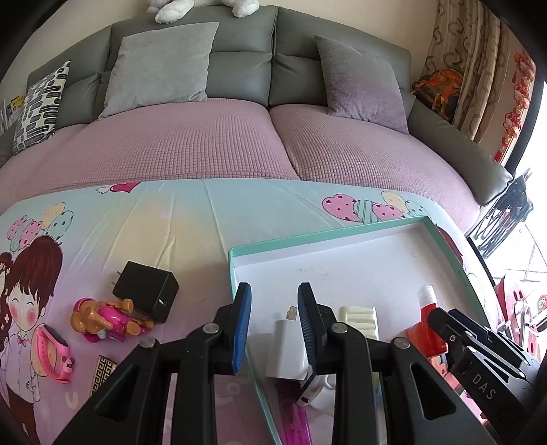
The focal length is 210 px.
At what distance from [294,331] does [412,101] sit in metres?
1.249

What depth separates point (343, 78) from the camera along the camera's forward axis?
1.856 ft

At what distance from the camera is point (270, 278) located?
7.82 inches

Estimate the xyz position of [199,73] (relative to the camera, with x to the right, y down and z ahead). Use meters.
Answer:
(-0.244, -0.541, 0.514)

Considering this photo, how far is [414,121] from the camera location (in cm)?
76.5

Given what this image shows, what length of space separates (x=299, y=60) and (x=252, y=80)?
0.221 metres

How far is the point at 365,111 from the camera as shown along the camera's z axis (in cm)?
61.5

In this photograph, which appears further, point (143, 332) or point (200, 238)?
point (200, 238)

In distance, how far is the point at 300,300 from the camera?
11.0cm

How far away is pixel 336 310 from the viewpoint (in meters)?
0.185

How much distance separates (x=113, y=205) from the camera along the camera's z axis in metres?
0.230

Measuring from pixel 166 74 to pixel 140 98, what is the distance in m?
0.115

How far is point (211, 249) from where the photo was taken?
0.213 meters

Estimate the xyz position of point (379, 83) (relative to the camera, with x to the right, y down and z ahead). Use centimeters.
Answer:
(42.4, -60.2, 58.6)

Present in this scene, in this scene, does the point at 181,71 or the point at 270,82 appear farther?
the point at 270,82

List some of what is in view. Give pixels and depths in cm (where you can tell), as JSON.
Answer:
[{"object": "white charger", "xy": [285, 346], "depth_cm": 12.4}, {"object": "pink wristband", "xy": [55, 353]}, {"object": "cream ribbed clip", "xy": [359, 318], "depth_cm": 13.4}, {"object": "teal-rimmed tray", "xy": [325, 236], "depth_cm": 21.3}, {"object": "black charger", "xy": [147, 291], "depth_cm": 14.7}]

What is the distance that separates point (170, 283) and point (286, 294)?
10.6 centimetres

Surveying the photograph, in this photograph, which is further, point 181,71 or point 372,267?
point 181,71
